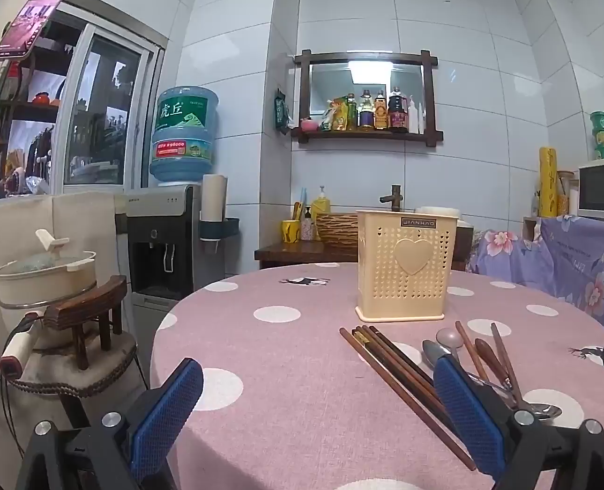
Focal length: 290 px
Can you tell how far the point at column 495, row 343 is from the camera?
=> 28.8 cm.
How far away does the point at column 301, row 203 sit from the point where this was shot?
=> The camera is 145.0 cm from the point at column 301, row 203.
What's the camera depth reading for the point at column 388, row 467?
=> 13.3 cm, roughly.
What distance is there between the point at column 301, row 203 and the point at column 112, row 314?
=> Estimated: 107.4 cm.
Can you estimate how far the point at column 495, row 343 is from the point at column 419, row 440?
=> About 21.3 cm, straight-line.
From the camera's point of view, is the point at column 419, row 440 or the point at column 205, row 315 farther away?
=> The point at column 205, row 315, by depth.
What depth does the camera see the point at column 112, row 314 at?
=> Roughly 52.7 cm.
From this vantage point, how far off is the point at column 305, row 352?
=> It's 29.9 cm away.
